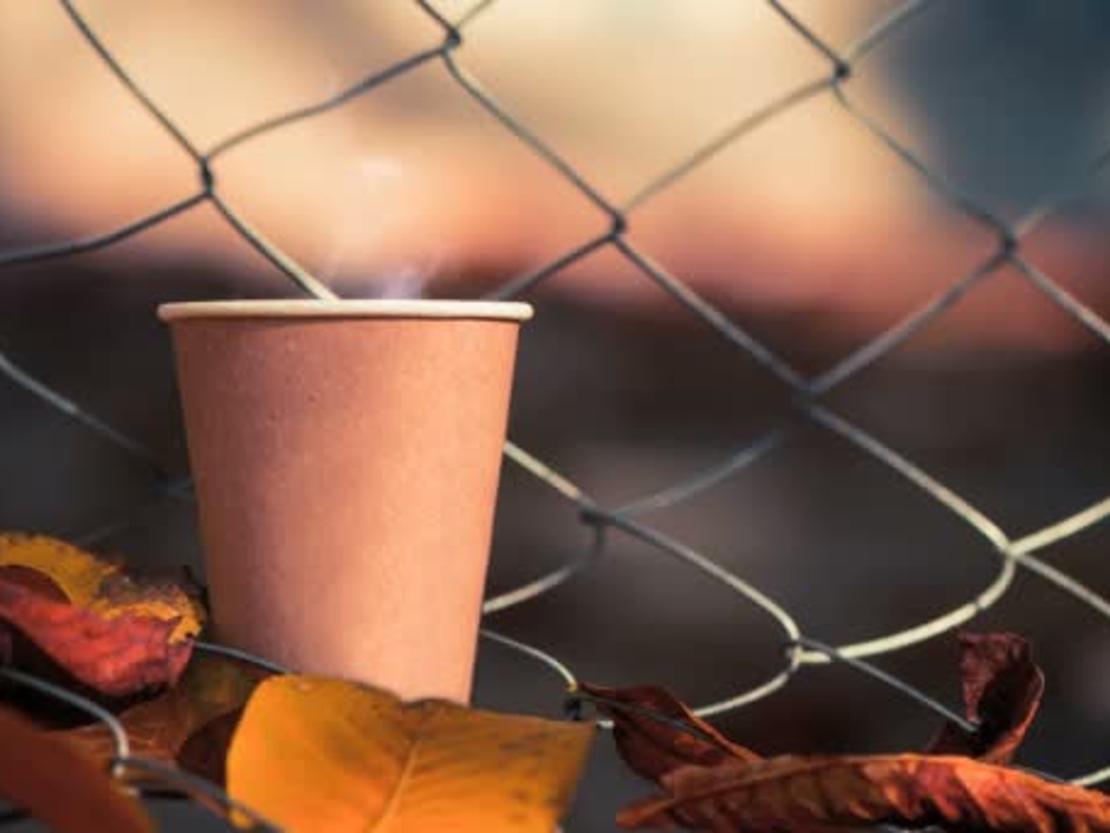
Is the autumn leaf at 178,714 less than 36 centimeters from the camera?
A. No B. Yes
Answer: A
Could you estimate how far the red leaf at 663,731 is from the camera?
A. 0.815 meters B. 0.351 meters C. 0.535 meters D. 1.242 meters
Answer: C
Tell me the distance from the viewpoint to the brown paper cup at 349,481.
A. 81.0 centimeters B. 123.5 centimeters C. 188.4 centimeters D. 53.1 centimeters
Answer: D
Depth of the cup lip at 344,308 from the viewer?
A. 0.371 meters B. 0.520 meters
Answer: B
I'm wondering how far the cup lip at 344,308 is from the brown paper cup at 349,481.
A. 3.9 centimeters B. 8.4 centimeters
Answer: A
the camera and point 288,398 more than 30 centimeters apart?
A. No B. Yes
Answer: B
